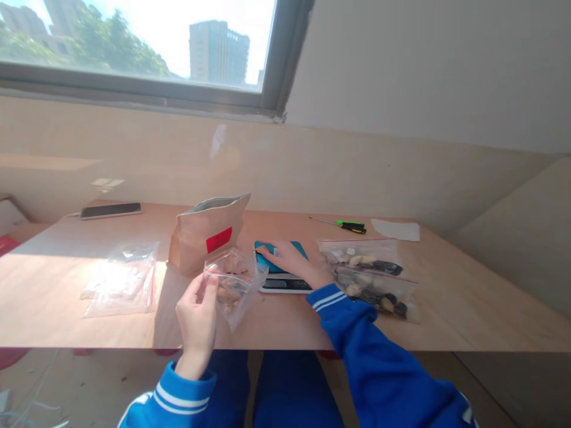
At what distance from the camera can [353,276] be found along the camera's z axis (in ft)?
1.487

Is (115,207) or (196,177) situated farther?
(196,177)

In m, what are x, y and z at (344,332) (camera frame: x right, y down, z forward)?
(0.078, 0.217, 0.281)

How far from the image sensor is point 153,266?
0.370 m

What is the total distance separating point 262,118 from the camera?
512mm

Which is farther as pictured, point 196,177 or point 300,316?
point 196,177

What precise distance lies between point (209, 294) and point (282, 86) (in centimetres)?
60.8

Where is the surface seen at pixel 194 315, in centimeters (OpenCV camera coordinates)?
(-11.9, 17.7, 22.9)

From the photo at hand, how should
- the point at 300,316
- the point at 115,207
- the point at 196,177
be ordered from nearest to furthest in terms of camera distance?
the point at 300,316
the point at 115,207
the point at 196,177

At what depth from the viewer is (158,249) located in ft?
1.355

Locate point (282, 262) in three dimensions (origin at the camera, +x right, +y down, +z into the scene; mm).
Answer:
(-9, 129, 381)

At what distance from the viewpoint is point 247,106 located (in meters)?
0.482

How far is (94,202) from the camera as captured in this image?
21.81 inches

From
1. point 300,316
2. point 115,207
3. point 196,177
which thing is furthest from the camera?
point 196,177

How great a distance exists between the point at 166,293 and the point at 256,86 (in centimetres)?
66.1

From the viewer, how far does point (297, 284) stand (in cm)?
41.8

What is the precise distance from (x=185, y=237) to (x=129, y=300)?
0.624ft

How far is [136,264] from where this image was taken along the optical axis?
1.196ft

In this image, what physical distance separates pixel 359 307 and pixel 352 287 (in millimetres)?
128

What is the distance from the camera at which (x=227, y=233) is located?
380 mm

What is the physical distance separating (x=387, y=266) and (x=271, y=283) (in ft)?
0.847

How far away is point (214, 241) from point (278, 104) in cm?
47.7
